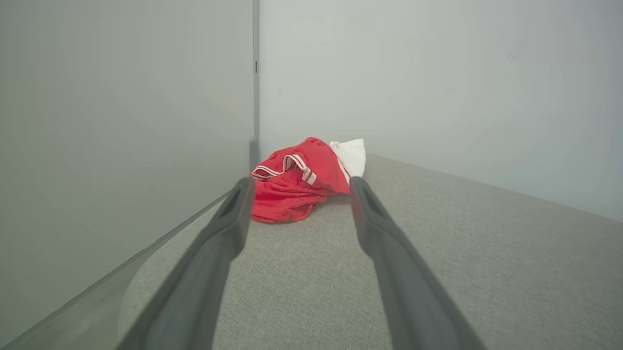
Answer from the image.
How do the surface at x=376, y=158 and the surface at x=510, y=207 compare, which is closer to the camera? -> the surface at x=510, y=207
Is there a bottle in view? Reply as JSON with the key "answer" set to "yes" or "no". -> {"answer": "no"}
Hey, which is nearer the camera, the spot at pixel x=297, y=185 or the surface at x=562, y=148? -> the spot at pixel x=297, y=185
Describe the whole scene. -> A crumpled heap of red and white fabric with white striped trim lies on a grey surface, near a corner where pale walls or panels meet. Two dark gripper fingers reach in from the bottom of the photo. The rest of the surface looks empty.
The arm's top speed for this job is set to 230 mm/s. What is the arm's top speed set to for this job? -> 230 mm/s
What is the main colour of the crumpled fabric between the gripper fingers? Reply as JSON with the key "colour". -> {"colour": "red"}
